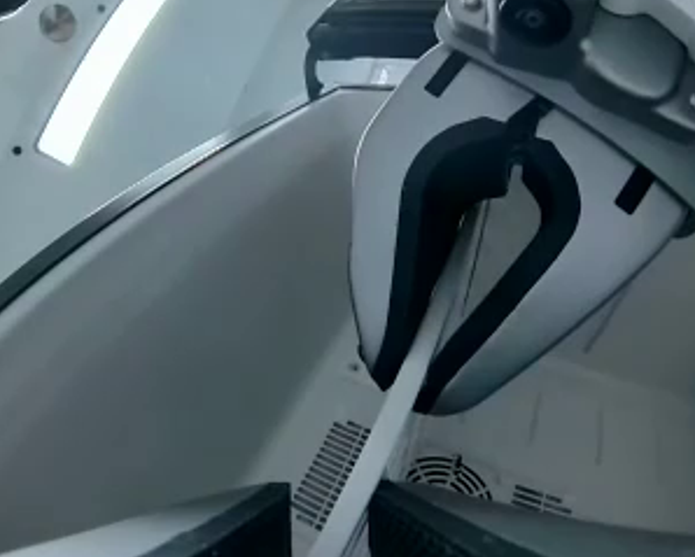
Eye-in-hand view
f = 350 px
The picture puts point (267, 143) at a depth of 6.4 inches.
Out of point (388, 147) and point (213, 439), the one further from the camera is point (213, 439).
Comparing how far point (299, 50) and point (31, 87) are from the camera, the farther is point (299, 50).
In camera coordinates, point (164, 22) has a depth of 77.8 inches.
Point (355, 96) has a depth from the camera of 8.7 inches.
